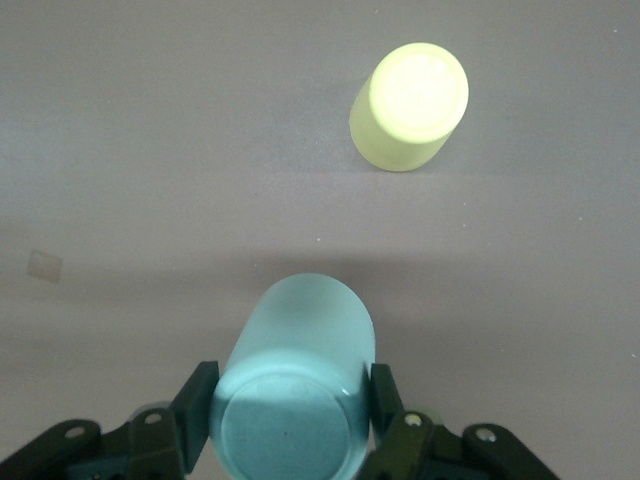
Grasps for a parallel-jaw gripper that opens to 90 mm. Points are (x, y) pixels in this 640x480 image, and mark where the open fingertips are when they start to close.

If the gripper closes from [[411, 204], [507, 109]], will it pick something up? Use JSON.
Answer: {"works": false, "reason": "misses"}

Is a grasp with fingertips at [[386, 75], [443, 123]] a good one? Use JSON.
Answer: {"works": false, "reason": "too_narrow"}

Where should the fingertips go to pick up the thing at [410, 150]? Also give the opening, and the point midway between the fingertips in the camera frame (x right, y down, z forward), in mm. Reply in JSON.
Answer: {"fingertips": [[354, 79], [458, 146]], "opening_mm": 79, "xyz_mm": [54, -83, 248]}

